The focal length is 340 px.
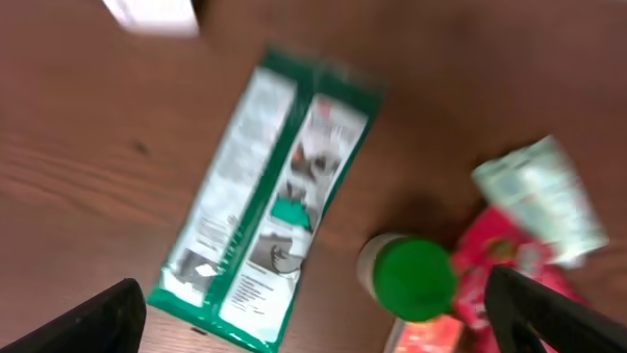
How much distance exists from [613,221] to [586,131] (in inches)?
4.11

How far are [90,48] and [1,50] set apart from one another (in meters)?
0.09

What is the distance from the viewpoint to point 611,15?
16.43 inches

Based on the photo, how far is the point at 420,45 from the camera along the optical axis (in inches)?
15.41

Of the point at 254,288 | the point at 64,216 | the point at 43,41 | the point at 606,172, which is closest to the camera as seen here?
the point at 254,288

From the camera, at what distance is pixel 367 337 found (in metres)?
0.34

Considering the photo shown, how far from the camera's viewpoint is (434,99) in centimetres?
38.3

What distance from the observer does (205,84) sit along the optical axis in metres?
0.37

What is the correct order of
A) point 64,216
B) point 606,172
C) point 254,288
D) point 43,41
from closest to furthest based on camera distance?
point 254,288 < point 64,216 < point 43,41 < point 606,172

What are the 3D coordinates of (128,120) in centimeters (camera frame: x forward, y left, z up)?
(35.7, 19.9, 6.0)

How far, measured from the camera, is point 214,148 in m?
0.36

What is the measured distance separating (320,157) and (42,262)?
302 millimetres

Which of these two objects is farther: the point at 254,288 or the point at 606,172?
the point at 606,172

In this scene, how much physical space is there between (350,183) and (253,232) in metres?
0.11

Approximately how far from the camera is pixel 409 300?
0.27 meters

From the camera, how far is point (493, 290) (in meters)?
0.09

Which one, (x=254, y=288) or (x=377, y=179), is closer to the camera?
(x=254, y=288)

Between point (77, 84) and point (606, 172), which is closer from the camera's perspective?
point (77, 84)

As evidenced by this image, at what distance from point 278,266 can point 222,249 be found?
0.06 metres

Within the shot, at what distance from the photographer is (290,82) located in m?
0.37

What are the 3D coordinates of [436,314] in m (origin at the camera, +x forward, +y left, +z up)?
(0.271, -0.099, -0.111)

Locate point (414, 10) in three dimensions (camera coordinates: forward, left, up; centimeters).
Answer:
(39.7, -11.8, 19.4)

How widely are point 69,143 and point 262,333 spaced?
28.2 centimetres
